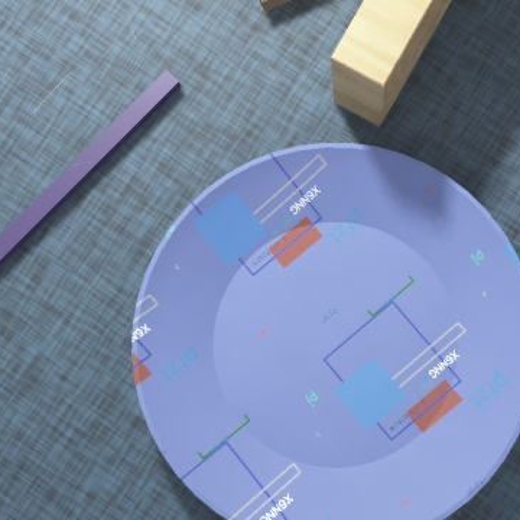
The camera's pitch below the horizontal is 82 degrees.
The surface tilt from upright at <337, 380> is 90 degrees.
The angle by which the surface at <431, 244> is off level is 28 degrees.
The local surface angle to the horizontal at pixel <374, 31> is 0 degrees.
